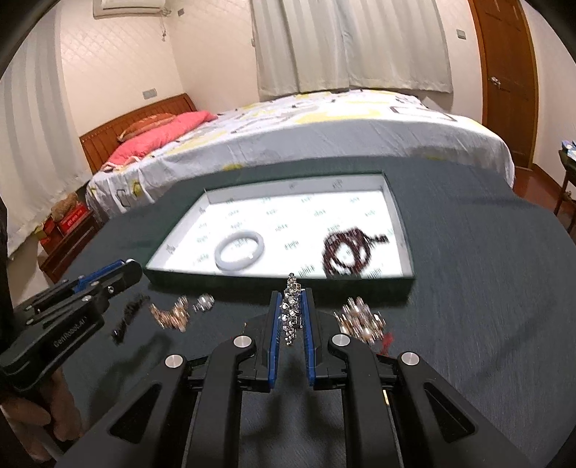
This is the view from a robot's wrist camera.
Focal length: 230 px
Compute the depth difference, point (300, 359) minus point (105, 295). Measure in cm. 5.9
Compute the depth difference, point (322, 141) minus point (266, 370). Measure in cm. 48.1
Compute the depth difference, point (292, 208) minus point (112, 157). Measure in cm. -76.4
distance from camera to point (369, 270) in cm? 22.2
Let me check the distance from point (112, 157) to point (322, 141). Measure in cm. 142.8
